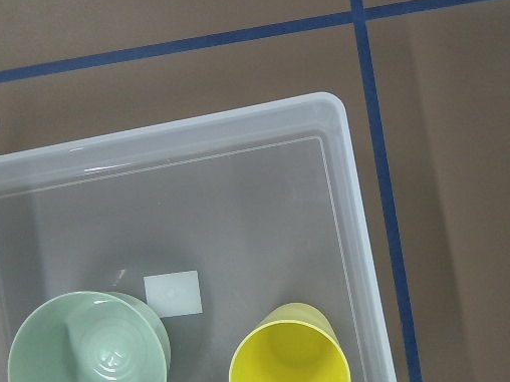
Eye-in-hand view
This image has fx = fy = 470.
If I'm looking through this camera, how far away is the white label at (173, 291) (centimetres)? Around 38.8 cm.
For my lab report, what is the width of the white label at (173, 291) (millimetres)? About 47 mm, judging by the image.
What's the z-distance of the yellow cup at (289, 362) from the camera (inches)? Close to 14.6 in.
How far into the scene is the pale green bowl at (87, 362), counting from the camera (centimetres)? 38.7 cm, roughly.
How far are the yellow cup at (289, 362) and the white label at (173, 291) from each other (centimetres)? About 11.2 cm, straight-line.
